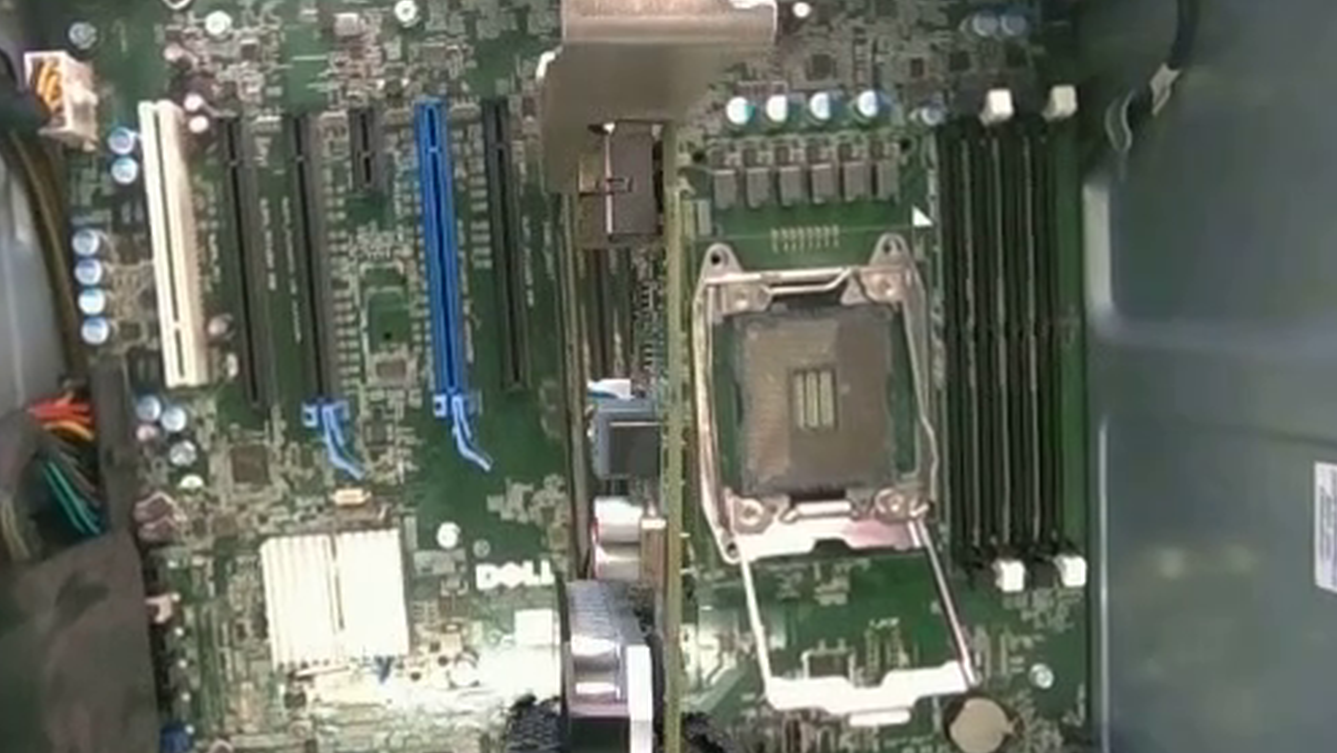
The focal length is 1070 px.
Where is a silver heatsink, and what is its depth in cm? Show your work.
Location: (336, 597)
Edge pixels: (267, 604), (404, 590)
Size in the image = √((404 − 267)² + (604 − 590)²) = 138 px
Physical size ≈ 4.4 cm
Depth = focal length × physical size ÷ size in the image = 1070 × 4.4 ÷ 138 = 34.1 cm
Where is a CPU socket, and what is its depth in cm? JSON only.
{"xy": [810, 396], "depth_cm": 34.5}
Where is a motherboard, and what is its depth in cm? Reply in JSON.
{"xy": [380, 440], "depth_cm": 34.1}
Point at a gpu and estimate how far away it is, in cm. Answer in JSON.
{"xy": [613, 694], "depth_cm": 13.4}
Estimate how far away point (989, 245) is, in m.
0.342
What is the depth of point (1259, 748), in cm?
27.3
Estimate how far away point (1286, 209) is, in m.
0.251
